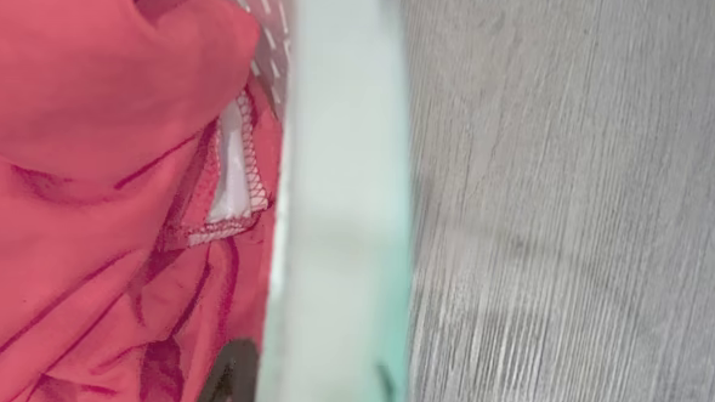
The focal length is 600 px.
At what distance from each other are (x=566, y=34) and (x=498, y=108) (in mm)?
60

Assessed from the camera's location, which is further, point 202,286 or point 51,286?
point 202,286

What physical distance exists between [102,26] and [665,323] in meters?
0.368

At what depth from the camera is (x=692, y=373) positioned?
0.376m

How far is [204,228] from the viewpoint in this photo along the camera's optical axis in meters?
0.160

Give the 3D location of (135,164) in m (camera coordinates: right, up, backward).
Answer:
(-0.050, 0.008, -0.132)

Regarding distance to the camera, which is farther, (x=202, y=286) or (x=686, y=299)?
(x=686, y=299)

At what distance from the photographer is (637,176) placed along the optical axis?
38.3 cm

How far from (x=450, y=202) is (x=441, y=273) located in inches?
1.71

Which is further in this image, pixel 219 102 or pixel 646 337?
pixel 646 337

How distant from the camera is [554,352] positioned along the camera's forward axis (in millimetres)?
372

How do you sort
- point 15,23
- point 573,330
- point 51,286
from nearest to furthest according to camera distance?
1. point 15,23
2. point 51,286
3. point 573,330

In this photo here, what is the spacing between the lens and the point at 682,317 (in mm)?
378

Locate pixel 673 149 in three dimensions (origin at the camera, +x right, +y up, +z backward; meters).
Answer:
(0.185, 0.029, -0.386)

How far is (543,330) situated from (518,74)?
0.505ft

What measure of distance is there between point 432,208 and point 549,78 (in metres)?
0.104

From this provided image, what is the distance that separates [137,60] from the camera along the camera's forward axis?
0.380ft

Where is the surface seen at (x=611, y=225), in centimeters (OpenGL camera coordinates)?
(14.8, -1.5, -38.0)

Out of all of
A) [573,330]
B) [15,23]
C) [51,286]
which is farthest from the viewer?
[573,330]

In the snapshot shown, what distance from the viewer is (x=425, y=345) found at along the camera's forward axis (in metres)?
0.368

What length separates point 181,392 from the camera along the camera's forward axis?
162 mm

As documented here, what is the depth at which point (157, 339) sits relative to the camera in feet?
0.502

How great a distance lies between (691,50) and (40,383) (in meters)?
0.397
